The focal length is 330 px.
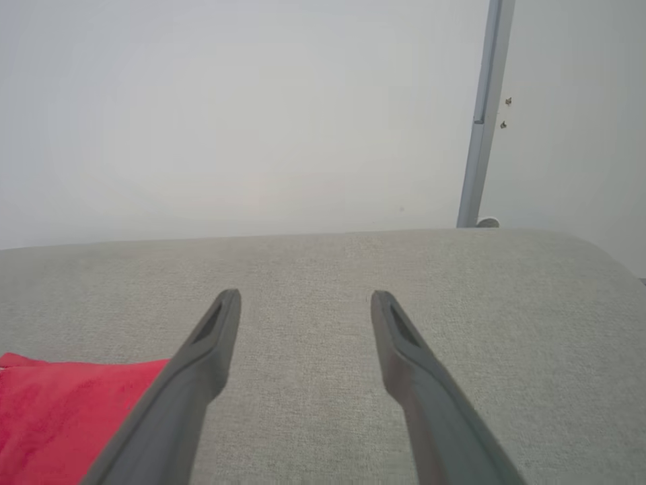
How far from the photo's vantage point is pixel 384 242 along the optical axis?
0.439 meters

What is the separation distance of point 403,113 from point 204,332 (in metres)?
0.546

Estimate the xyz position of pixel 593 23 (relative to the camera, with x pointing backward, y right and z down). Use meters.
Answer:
(-0.524, 0.425, -0.345)

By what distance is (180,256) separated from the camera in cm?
44.6

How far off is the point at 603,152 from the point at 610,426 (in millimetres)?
591

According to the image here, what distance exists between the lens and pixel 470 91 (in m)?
0.532

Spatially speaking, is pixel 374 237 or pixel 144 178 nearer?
pixel 374 237

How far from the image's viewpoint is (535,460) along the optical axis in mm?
215

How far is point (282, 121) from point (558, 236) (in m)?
0.444

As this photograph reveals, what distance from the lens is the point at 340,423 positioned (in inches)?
9.43

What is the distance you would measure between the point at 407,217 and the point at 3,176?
0.815 meters

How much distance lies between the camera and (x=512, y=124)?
61.1 cm

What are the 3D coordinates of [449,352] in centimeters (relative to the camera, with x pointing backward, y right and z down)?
(-28.3, 10.4, 9.2)

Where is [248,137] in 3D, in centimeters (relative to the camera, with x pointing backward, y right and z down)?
(-57.6, -13.1, -18.5)

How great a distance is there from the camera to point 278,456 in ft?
0.735

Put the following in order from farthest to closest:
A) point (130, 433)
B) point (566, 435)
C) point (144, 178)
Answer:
point (144, 178), point (566, 435), point (130, 433)

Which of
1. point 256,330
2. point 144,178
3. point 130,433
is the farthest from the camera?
point 144,178

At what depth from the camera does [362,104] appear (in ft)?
1.793

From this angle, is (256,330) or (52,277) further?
(52,277)

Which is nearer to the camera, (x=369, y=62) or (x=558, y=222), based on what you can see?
(x=369, y=62)

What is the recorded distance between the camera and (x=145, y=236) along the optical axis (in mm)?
685

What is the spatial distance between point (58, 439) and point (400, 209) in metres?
0.575

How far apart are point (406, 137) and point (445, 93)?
3.43 inches
